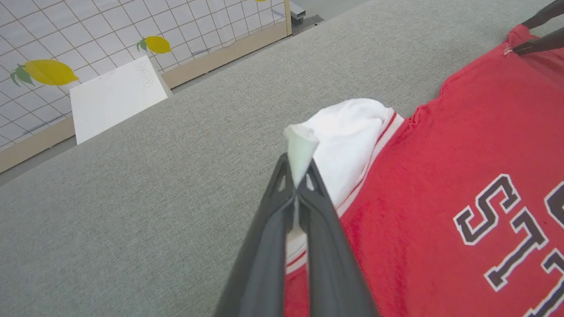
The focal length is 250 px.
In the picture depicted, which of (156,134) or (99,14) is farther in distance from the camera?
(99,14)

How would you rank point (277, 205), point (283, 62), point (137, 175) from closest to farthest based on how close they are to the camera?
1. point (277, 205)
2. point (137, 175)
3. point (283, 62)

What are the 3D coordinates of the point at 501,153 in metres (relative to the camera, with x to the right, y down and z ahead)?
(0.192, -0.004, 0.201)

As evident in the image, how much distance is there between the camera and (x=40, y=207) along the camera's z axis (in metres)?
0.23

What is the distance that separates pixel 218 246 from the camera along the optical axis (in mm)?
189

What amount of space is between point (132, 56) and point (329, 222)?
0.78 m

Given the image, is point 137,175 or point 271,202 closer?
point 271,202

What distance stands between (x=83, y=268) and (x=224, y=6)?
0.72 metres

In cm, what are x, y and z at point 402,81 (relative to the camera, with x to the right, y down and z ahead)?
(12.9, -8.3, 25.0)

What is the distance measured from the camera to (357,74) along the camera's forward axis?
0.863 ft

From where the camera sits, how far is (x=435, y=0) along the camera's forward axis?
33.0 centimetres

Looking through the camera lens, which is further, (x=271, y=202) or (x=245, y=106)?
(x=245, y=106)

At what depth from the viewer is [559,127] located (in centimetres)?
21.0

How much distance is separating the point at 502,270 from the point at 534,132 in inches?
5.44

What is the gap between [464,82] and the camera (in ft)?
0.79

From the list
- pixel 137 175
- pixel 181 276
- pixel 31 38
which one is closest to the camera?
pixel 181 276

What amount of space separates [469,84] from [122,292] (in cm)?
36.2

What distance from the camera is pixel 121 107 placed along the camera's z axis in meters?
0.58

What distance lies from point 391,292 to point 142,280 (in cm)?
17.7

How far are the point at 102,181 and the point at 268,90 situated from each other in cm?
18.9

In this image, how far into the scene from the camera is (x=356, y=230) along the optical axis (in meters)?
0.18

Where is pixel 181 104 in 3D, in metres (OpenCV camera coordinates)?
(-0.115, -0.063, 0.278)

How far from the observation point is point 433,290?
0.16 m
